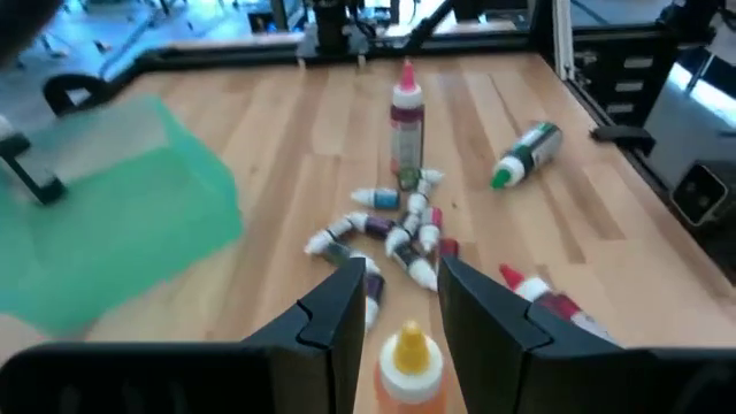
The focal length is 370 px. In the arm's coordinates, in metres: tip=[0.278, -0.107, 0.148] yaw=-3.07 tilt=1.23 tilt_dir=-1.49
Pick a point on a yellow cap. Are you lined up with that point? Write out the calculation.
Yellow cap: pixel (409, 352)
Spot straight below the gripper: (398, 372)
Error right in the picture ≈ 0.004 m
Error up in the picture ≈ 0.005 m
Picture right, in the arm's axes = (cos(yaw), sin(yaw)) = (cos(-3.07), sin(-3.07)) = (-0.997, -0.072)
Picture up, in the arm's axes = (-sin(yaw), cos(yaw)) = (0.072, -0.997)
Move = error right × picture right + error up × picture up = 0.004 × (-0.997, -0.072) + 0.005 × (0.072, -0.997) = (-0.004, -0.005) m
New position = tip + move = (0.278, -0.107) + (-0.004, -0.005) = (0.274, -0.112) m
Distance to move = √((-0.004)² + (-0.005)²) = 0.006 m
Lined up (within 0.02 m)? 0.006 < 0.02, so yes
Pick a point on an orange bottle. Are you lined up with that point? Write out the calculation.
Orange bottle: pixel (409, 377)
Spot straight below the gripper: (398, 372)
Error right in the picture ≈ 0.005 m
Error up in the picture ≈ 0.000 m
Picture right, in the arm's axes = (cos(yaw), sin(yaw)) = (cos(-3.07), sin(-3.07)) = (-0.997, -0.072)
Picture up, in the arm's axes = (-sin(yaw), cos(yaw)) = (0.072, -0.997)
Move = error right × picture right + error up × picture up = 0.005 × (-0.997, -0.072) + 0.000 × (0.072, -0.997) = (-0.005, 0.000) m
New position = tip + move = (0.278, -0.107) + (-0.005, 0.000) = (0.273, -0.107) m
Distance to move = √((-0.005)² + 0.000²) = 0.005 m
Lined up (within 0.02 m)? 0.005 < 0.02, so yes
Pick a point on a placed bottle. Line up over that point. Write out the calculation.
Placed bottle: pixel (533, 151)
Spot straight below the gripper: (398, 372)
Error right in the picture ≈ 0.152 m
Error up in the picture ≈ 0.256 m
Picture right, in the arm's axes = (cos(yaw), sin(yaw)) = (cos(-3.07), sin(-3.07)) = (-0.997, -0.072)
Picture up, in the arm's axes = (-sin(yaw), cos(yaw)) = (0.072, -0.997)
Move = error right × picture right + error up × picture up = 0.152 × (-0.997, -0.072) + 0.256 × (0.072, -0.997) = (-0.133, -0.266) m
New position = tip + move = (0.278, -0.107) + (-0.133, -0.266) = (0.145, -0.373) m
Distance to move = √((-0.133)² + (-0.266)²) = 0.297 m
Lined up to begin with (within 0.02 m)? 0.297 ≥ 0.02, so no
